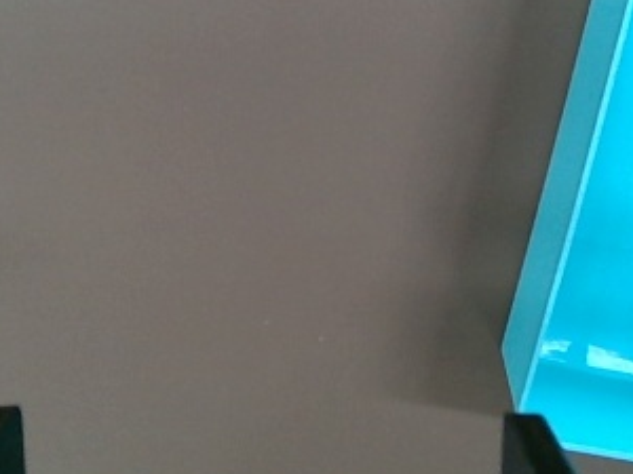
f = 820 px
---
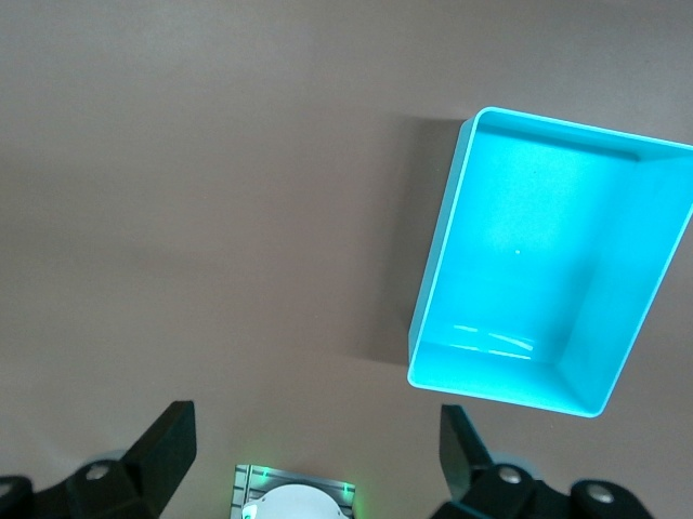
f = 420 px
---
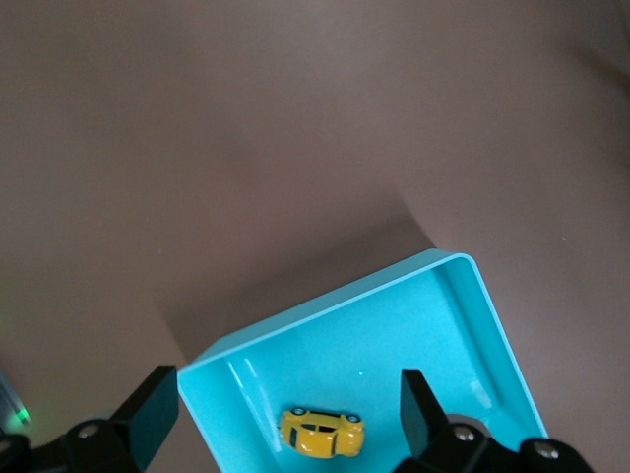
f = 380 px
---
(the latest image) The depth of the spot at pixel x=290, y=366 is 484 mm.
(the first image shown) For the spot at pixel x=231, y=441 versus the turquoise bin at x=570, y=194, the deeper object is the spot at pixel x=231, y=441.
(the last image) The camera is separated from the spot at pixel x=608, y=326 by 450 mm.
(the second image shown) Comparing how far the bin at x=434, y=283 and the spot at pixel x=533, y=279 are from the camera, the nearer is the bin at x=434, y=283.
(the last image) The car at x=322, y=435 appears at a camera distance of 453 mm.
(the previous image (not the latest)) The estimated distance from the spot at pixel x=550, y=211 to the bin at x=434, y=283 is 197 mm.
